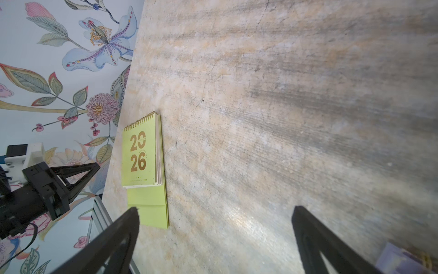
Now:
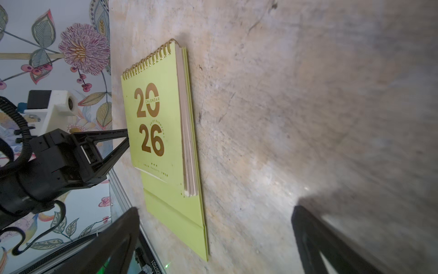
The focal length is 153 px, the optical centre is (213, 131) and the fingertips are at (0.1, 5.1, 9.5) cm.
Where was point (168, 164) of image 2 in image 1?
[147, 171]
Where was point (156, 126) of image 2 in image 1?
[142, 153]
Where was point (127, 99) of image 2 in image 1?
[125, 142]
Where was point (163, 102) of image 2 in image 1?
[147, 139]
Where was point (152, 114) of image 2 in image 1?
[140, 147]
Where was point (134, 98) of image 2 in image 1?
[130, 141]
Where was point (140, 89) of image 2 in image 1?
[135, 135]
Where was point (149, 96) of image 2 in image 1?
[139, 137]
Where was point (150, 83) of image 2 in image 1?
[141, 131]
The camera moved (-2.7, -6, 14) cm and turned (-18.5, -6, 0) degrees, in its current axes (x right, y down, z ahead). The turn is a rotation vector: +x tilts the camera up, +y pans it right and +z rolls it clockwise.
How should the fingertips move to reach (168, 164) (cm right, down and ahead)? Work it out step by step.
Same point in image 1: (147, 171)
Lens distortion: small
Corrected for the turn = (147, 171) rotated by (18.5, 6, 0) degrees = (167, 120)
Disparity in y = 120 - 164 = -44 px
Pixels from centre = 120 - 131 = -11 px
Depth = (focal length * move down - pixels from centre * move ahead) / disparity = (153 * (-6) - (-11) * 14) / (-44) = (-918 - (-154)) / (-44) = -764 / (-44) = 17.4 cm
Right of the camera ~ -5.1 cm
Down from the camera ~ 3.5 cm
Offset = (right, down, depth) - fingertips = (-5.1, 3.5, 17.4) - (0.1, 5.1, 9.5) = (-5.2, -1.6, 7.9) cm
If I closed now, would that point be between the fingertips? no
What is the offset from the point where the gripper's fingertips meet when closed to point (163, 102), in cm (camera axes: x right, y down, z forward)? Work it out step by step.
Same point in image 1: (147, 139)
Lens distortion: small, but non-square pixels can throw off triangulation
Depth by eye ~ 15.7 cm
Right of the camera ~ -5.1 cm
Down from the camera ~ -2.7 cm
Offset = (right, down, depth) - fingertips = (-5.1, -2.7, 15.7) - (0.1, 5.1, 9.5) = (-5.2, -7.8, 6.2) cm
If I closed now, would that point be between the fingertips? no
